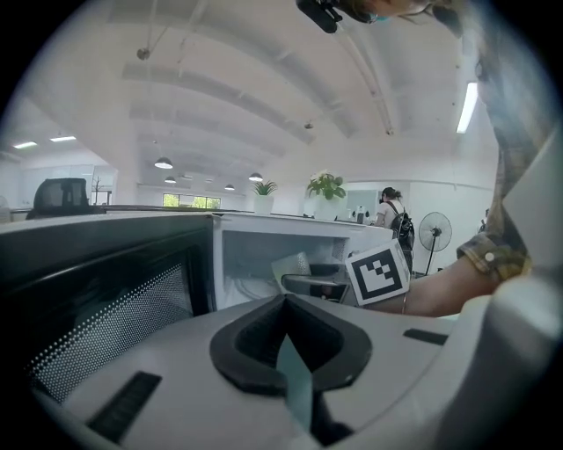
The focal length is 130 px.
<question>Pixel 388,286 or pixel 361,177: which one is farther away from the camera?</question>
<answer>pixel 361,177</answer>
<question>How far does the camera sit from pixel 262,252 in cm? No need to be exact. Number only.</question>
<answer>54</answer>
<question>Range to pixel 256,131 in cm? No need to be exact. Number only.</question>
<answer>349</answer>
<question>Estimate depth: pixel 231,291. Answer in cm. No need to be exact. Number only.</question>
<answer>31</answer>
<question>I'd like the distance from the camera to pixel 176,282. Answer in cm. No need to be exact. Number only.</question>
<answer>13</answer>
<question>What's the depth to pixel 355,118 in cm? No need to be exact. Number only.</question>
<answer>249</answer>
<question>How much distance lies between pixel 388,286 and pixel 176,282, point to point in cm? No need to be exact. Number only.</question>
<answer>26</answer>
